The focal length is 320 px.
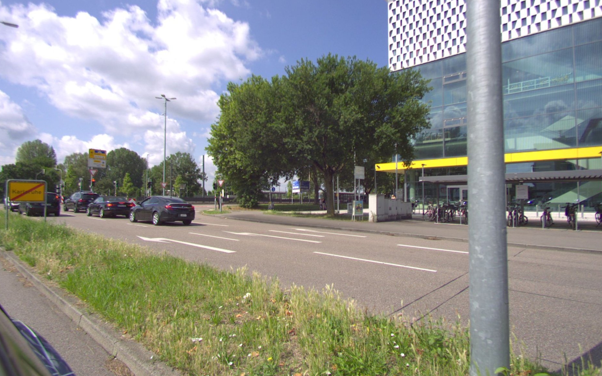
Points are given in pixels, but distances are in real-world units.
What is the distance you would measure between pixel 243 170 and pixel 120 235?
3007cm

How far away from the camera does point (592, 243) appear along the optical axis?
1142cm

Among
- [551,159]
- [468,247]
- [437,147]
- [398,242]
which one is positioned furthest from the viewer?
[437,147]

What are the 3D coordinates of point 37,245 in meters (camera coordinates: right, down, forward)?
(-6.37, 1.34, 7.72)

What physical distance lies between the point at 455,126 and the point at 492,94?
34.1m

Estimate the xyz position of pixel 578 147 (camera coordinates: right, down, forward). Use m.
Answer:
(22.34, -3.20, 26.18)

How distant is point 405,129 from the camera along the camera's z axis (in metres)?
19.9

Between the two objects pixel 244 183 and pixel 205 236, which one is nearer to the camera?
pixel 205 236

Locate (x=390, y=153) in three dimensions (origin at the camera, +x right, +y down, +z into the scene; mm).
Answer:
(5393, -2006, 19494)

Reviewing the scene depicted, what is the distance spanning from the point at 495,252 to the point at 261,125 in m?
17.0

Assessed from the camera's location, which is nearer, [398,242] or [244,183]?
[398,242]

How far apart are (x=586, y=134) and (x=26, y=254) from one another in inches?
1371

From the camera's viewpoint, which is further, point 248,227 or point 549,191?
point 549,191

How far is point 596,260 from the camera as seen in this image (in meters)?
8.51

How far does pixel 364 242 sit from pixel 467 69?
31.8 feet

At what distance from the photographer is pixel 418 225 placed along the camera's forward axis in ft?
57.8

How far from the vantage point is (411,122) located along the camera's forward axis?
18.9 m

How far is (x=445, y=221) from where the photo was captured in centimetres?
2098

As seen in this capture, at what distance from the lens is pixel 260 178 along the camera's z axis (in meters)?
43.6

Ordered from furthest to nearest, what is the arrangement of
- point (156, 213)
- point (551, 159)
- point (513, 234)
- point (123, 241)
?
point (551, 159), point (156, 213), point (513, 234), point (123, 241)

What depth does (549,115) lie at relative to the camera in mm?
27439

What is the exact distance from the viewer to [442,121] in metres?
32.8

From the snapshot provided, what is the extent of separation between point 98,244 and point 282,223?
12.0 meters
